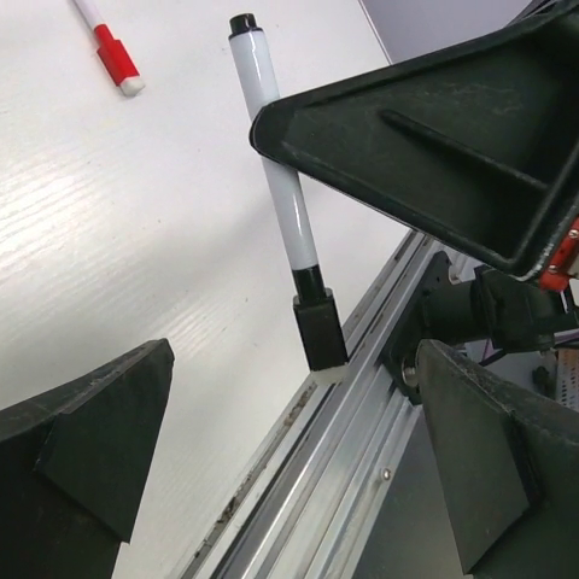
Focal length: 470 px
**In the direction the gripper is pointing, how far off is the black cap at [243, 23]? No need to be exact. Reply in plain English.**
The approach depth from the fingertips to the black cap at [243, 23] is about 6cm.

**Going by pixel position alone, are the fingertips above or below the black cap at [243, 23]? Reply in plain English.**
The fingertips appear below the black cap at [243, 23] in the picture.

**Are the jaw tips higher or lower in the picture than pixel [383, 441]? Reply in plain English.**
In the picture, the jaw tips appear higher than pixel [383, 441].

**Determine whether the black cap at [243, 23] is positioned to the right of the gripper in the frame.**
no

